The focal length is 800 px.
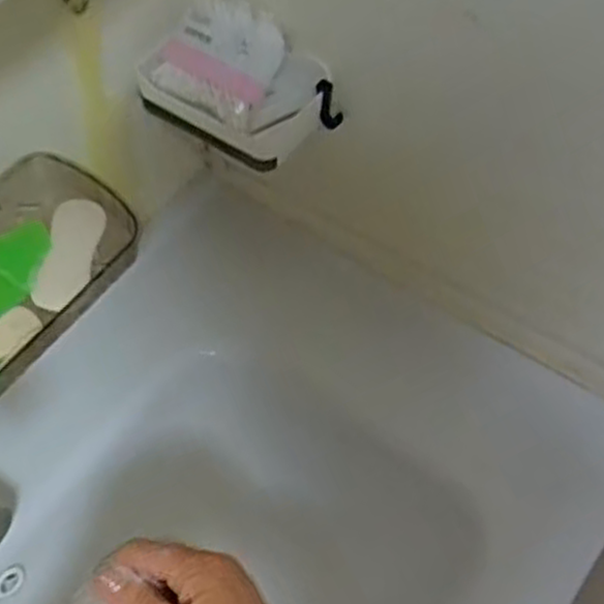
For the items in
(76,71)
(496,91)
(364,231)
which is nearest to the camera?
(76,71)

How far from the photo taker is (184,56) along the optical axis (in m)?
0.606

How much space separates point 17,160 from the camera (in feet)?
1.838

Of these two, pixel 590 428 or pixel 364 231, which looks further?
pixel 364 231

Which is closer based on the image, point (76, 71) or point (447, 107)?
point (76, 71)

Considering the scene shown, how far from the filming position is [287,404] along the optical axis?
695mm

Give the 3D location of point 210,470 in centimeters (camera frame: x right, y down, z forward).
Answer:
(-8.0, 14.7, 68.8)

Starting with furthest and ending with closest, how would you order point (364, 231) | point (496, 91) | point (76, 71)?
point (364, 231) > point (496, 91) > point (76, 71)

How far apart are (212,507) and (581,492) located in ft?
0.988

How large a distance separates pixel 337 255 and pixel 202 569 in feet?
1.371

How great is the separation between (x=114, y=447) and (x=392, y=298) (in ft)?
0.898

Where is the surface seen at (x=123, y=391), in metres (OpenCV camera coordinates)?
(-0.154, 0.077, 0.678)

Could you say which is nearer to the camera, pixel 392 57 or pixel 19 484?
pixel 19 484

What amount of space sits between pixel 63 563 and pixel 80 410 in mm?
125

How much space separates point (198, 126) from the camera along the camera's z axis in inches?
24.75

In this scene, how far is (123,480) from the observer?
65.4 centimetres

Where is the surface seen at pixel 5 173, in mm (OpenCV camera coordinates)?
(-206, -89, 558)

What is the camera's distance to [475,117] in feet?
2.147

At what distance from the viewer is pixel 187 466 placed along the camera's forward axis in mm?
684

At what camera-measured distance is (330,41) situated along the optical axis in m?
0.675

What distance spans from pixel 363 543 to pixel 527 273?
0.259 meters

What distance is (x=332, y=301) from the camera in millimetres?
727

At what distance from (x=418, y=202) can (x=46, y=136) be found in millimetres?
312
